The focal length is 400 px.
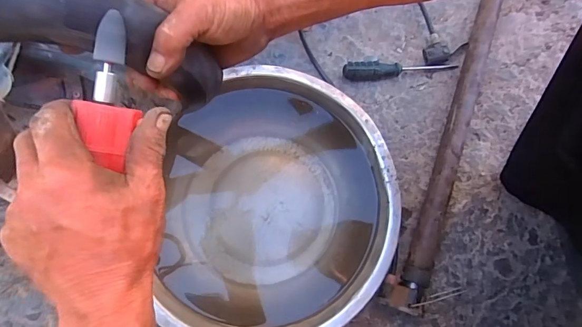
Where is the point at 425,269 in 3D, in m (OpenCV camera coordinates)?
(0.186, 0.147, 0.557)

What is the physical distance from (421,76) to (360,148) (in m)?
0.201

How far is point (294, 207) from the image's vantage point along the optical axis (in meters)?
0.598

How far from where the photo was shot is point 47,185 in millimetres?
228

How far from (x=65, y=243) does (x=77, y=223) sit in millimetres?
14

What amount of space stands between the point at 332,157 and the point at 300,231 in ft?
0.386

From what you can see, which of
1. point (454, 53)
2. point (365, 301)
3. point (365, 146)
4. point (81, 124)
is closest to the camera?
point (81, 124)

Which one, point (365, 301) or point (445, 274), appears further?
point (445, 274)

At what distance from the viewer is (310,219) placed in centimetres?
59.0

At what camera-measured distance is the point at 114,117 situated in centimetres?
26.6

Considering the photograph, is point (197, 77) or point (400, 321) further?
point (400, 321)

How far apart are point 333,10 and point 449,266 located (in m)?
0.426

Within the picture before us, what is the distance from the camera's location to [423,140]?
2.118ft

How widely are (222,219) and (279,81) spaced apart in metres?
0.216

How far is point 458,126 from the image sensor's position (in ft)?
1.988

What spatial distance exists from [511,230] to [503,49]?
30.5cm

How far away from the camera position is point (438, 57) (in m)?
0.664

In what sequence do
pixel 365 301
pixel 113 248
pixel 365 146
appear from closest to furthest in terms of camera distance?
pixel 113 248 < pixel 365 301 < pixel 365 146

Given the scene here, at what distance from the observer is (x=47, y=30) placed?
10.60 inches

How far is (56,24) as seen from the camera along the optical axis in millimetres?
267

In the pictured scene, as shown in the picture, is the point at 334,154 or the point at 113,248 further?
the point at 334,154

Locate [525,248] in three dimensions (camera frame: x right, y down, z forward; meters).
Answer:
(0.351, 0.127, 0.602)

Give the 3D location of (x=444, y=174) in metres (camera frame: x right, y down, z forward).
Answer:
(0.224, 0.017, 0.589)
